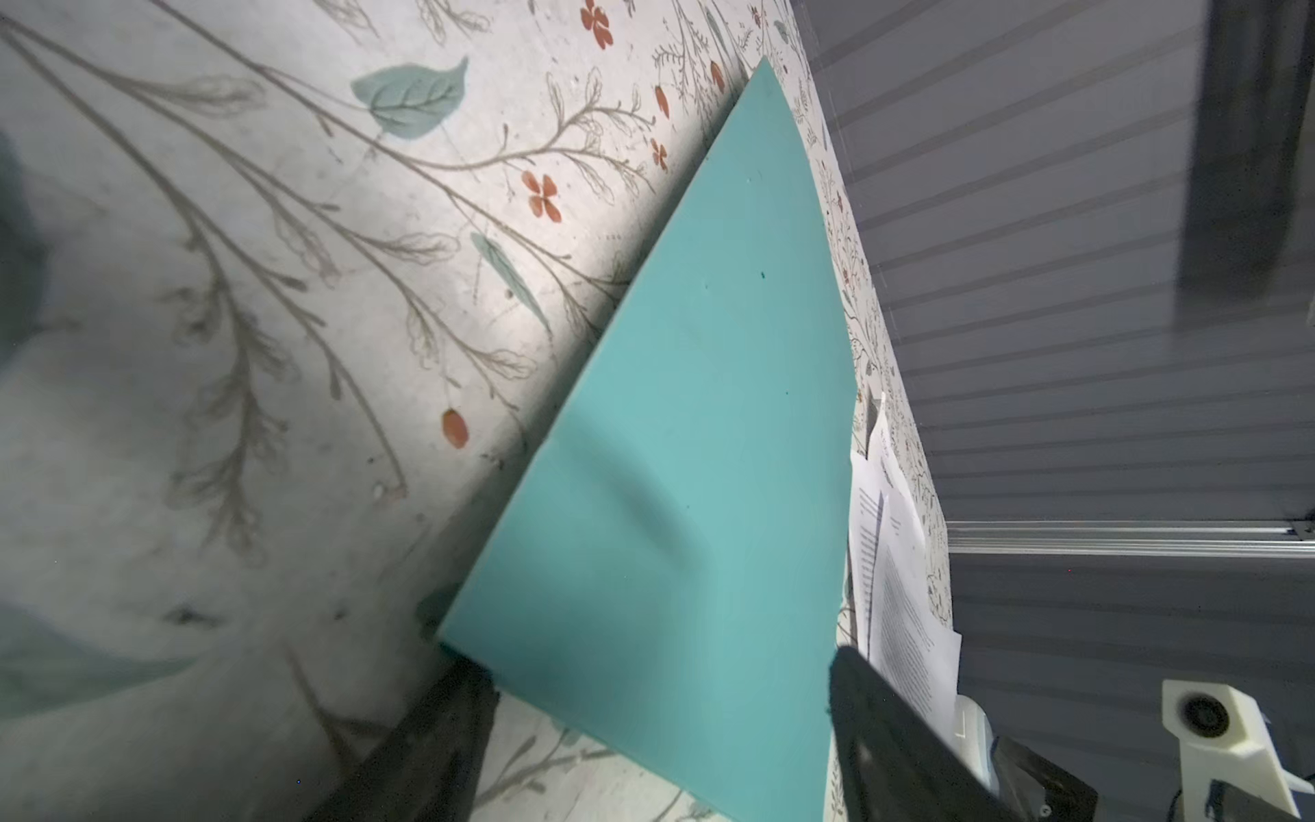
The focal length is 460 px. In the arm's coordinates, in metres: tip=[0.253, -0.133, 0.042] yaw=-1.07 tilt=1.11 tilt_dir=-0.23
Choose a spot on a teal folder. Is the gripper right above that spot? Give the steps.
Teal folder: at (646, 606)
Where the gripper would land: (560, 660)
Error right in the picture ≈ 0.032 m
Error up in the picture ≈ 0.008 m
Picture right, in the arm's axes = (cos(yaw), sin(yaw)) = (cos(-1.07), sin(-1.07)) = (0.480, -0.877)
Picture up, in the arm's axes = (-sin(yaw), cos(yaw)) = (0.877, 0.480)
Move = error right * picture right + error up * picture up = 0.032 * (0.480, -0.877) + 0.008 * (0.877, 0.480) = (0.022, -0.024) m
Target = tip + move = (0.253, -0.133) + (0.022, -0.024) = (0.275, -0.157) m
Distance to move = sqrt(0.022^2 + (-0.024)^2) = 0.033 m
Lined up (within 0.02 m)? 0.033 >= 0.02, so no
